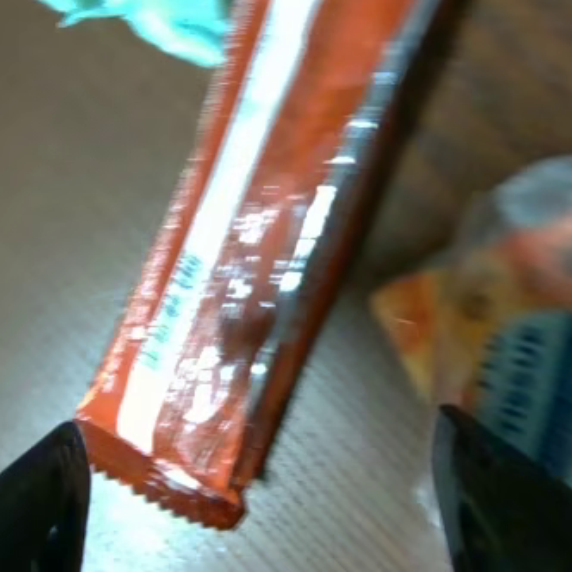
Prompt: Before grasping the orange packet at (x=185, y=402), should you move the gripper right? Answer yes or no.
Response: No

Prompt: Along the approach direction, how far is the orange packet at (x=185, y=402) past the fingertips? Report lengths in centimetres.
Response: 2.9

